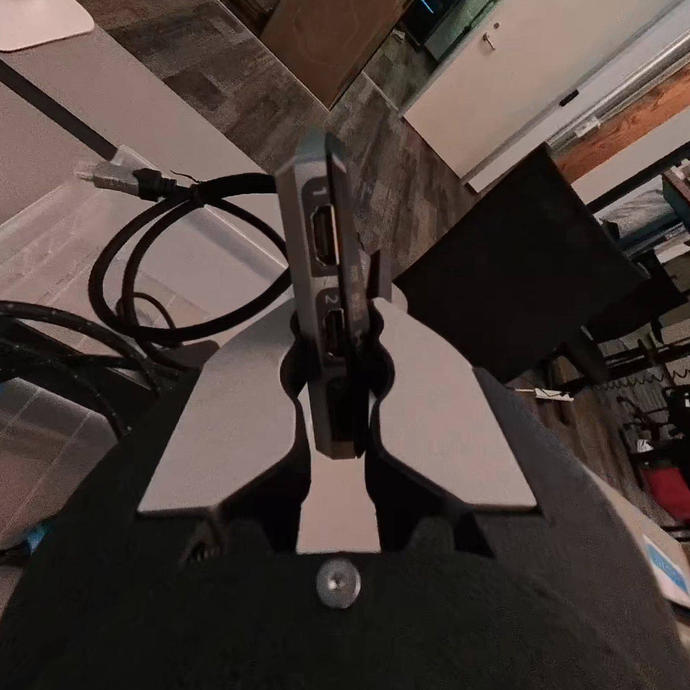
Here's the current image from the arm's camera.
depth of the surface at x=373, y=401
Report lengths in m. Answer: 0.112 m
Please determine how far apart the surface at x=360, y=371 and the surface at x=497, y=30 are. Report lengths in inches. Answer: 159.3 in
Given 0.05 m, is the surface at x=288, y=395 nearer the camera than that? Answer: no
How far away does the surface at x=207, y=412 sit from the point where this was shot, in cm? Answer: 8.3 cm
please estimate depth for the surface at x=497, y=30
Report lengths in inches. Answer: 115.0 in
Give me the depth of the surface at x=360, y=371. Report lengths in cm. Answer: 10.7 cm
